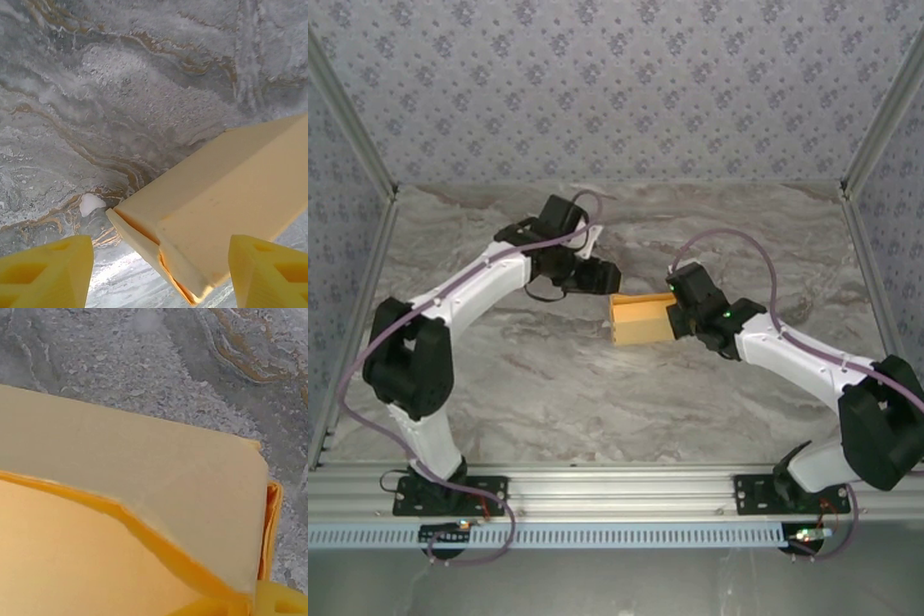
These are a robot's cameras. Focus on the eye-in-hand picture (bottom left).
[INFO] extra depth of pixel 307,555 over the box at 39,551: 4.2 in
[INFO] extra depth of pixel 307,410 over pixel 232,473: 4.5 in
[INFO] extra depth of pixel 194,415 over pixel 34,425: 4.6 in
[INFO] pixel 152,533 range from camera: 3.2 in
